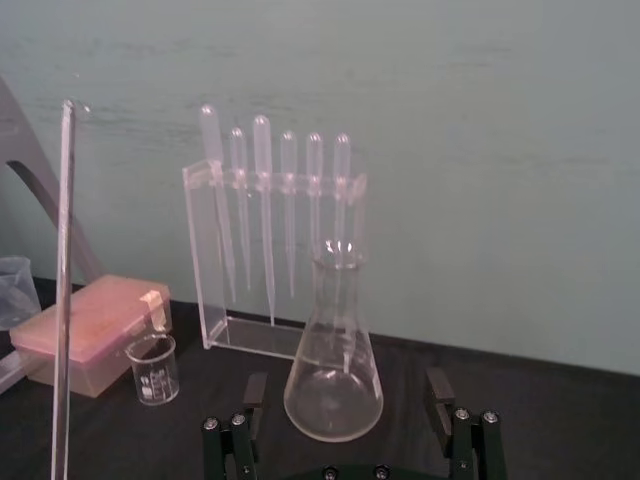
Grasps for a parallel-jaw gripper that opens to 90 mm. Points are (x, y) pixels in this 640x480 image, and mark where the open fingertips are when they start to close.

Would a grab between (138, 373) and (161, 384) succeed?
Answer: No

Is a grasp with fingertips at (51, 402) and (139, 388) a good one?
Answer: No

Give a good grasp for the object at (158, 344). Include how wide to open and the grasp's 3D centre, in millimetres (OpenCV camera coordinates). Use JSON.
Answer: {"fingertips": [[120, 384], [190, 362]], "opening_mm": 60, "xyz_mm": [-149, 114, 350]}

